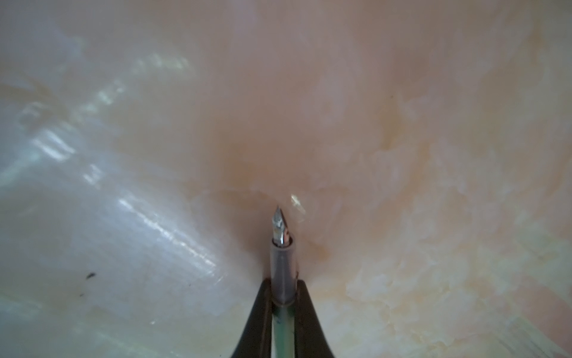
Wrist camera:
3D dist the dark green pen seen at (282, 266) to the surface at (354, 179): 2 inches
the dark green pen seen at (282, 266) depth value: 3 inches
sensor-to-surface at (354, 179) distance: 3 inches
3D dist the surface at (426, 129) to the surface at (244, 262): 4 inches
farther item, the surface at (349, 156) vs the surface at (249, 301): the surface at (249, 301)
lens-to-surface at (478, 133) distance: 3 inches
